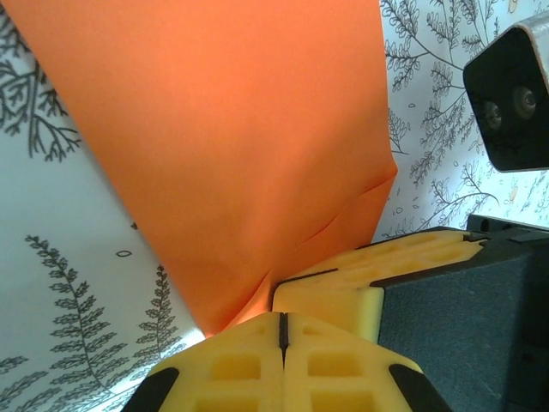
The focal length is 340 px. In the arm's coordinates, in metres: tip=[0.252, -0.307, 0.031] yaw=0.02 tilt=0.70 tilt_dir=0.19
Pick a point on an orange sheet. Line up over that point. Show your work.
Orange sheet: pixel (232, 118)
Going straight down, the gripper lands at: (251, 303)
Error right in the image ~ -0.004 m
Error up in the image ~ 0.056 m
Image right, in the arm's axes = (cos(yaw), sin(yaw)) = (cos(0.02), sin(0.02)) = (1.000, 0.020)
Image up, in the arm's axes = (-sin(yaw), cos(yaw)) = (-0.020, 1.000)
Move = error right * image right + error up * image up = -0.004 * (1.000, 0.020) + 0.056 * (-0.020, 1.000) = (-0.005, 0.056) m
Target = tip + move = (0.252, -0.307) + (-0.005, 0.056) = (0.247, -0.251) m
Distance to move = sqrt((-0.005)**2 + 0.056**2) = 0.056 m
Lined up to begin with (within 0.02 m)? 0.056 >= 0.02, so no
